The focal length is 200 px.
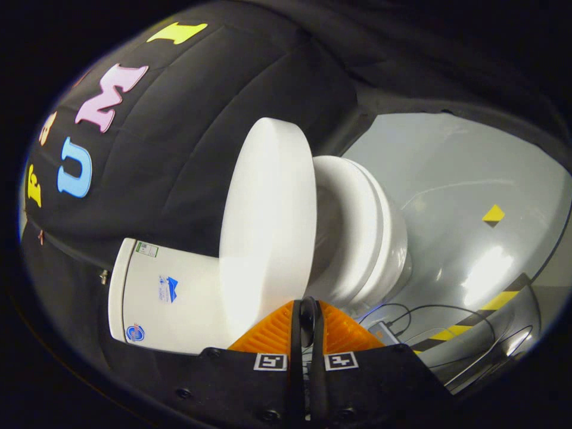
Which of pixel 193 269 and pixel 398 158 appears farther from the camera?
pixel 398 158

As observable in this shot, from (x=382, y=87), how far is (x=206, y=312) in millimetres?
1196

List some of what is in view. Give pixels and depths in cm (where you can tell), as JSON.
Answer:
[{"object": "glossy grey floor", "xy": [456, 179], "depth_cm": 45.0}, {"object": "tank", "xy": [164, 298], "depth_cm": 35.8}, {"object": "white seat ring", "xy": [357, 232]}, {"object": "small black-and-white square marker", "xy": [270, 361], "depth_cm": 6.0}, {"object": "bowl", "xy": [393, 250]}, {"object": "toilet lid", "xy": [268, 226]}]

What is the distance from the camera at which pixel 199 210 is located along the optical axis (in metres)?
0.878

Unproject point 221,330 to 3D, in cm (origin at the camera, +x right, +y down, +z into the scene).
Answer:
(-15.9, 30.6, 36.3)

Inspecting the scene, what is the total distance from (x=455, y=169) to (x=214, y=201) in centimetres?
100.4

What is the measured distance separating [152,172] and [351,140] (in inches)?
37.77

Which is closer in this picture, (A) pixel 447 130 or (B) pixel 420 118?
(A) pixel 447 130

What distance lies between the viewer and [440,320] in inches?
12.77

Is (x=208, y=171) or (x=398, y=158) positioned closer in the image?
(x=398, y=158)

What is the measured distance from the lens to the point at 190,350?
28.2 centimetres

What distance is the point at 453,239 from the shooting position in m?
0.406

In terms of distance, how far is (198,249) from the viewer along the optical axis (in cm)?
102.1

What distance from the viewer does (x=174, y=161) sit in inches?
27.03

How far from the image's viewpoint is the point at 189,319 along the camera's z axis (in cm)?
35.0

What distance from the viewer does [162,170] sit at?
686 mm

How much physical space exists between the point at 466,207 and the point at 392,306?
42.1cm

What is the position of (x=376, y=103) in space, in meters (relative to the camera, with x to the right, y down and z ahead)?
(0.431, -0.648, 0.753)
